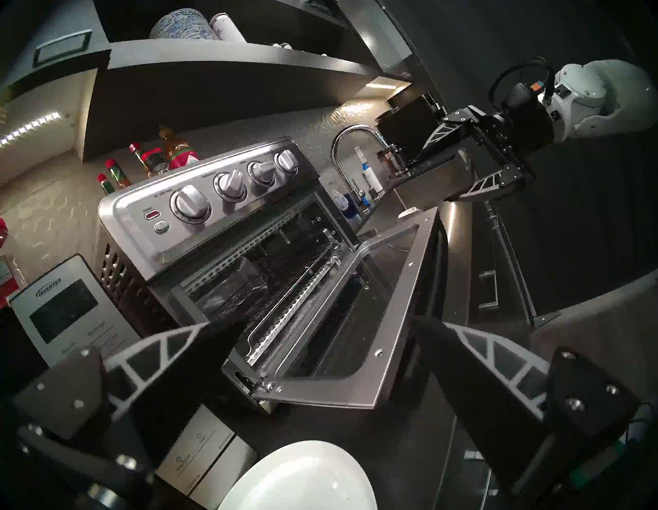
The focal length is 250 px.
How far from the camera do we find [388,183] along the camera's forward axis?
4.940ft

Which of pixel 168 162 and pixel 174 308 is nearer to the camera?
pixel 174 308

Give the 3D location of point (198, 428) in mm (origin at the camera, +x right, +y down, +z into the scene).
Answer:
(-136, 185, 234)

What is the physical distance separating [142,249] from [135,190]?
7.7 cm

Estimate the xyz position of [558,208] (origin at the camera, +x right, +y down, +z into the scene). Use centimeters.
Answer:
(90.3, -17.8, 83.7)

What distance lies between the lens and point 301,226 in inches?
19.36

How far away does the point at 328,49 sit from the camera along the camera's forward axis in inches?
50.35

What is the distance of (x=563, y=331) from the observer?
3.080 ft

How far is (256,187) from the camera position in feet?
1.312

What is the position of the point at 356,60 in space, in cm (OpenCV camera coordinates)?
(16.2, -105.9, 125.5)

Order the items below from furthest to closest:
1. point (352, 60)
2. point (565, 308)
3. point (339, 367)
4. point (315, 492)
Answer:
point (352, 60) → point (565, 308) → point (339, 367) → point (315, 492)

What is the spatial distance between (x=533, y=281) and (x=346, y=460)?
1.225m

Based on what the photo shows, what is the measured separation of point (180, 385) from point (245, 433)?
328 mm

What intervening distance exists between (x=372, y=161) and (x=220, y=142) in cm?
95.9

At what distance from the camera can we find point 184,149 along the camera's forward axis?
0.538m

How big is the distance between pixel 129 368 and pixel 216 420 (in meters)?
0.255

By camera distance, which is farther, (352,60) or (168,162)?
(352,60)

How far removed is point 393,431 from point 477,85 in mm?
1104

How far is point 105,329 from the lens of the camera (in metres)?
0.209

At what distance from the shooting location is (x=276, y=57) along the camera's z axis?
69.3 centimetres

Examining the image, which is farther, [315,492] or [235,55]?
[235,55]

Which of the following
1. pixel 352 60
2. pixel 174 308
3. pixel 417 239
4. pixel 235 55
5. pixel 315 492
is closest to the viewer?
pixel 315 492

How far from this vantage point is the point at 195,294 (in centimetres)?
30.1
